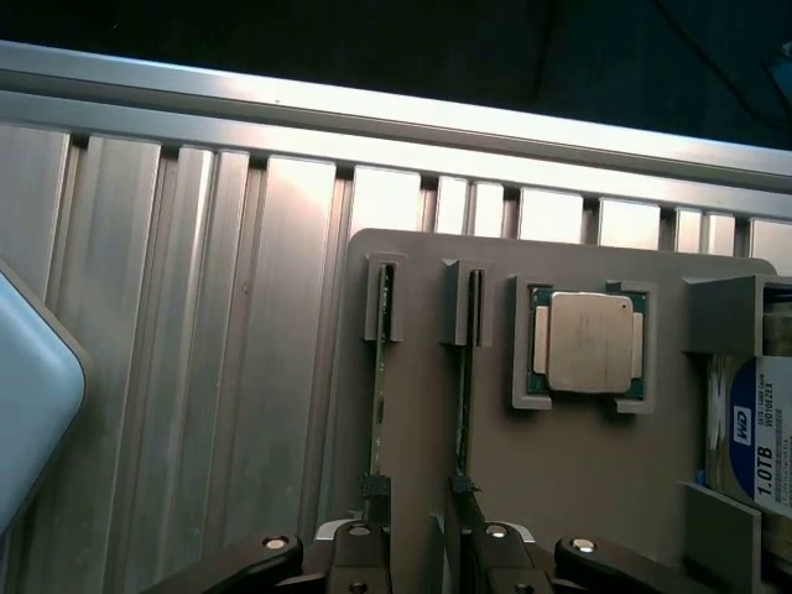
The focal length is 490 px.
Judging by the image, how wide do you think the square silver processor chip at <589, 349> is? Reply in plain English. For the square silver processor chip at <589, 349>, the width is 3.7 cm.
